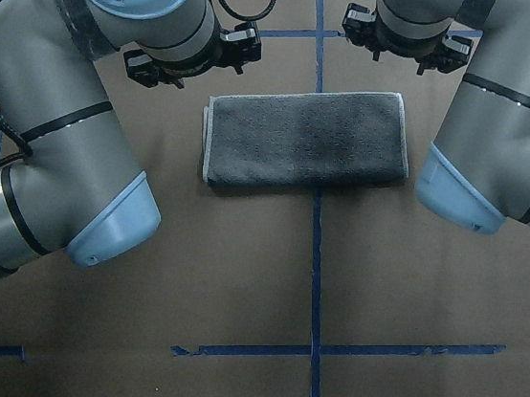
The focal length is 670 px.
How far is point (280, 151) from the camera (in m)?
0.829
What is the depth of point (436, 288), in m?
0.784
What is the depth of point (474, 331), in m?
0.764
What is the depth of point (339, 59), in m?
0.885
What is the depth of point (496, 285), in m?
0.785
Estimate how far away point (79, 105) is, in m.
0.493
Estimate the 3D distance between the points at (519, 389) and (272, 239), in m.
0.325
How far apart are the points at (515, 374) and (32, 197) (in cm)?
55.0
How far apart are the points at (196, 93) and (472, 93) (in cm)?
45.3
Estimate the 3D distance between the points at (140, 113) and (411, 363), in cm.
45.1
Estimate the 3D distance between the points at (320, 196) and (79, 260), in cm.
36.3
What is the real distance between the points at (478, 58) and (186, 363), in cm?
48.8
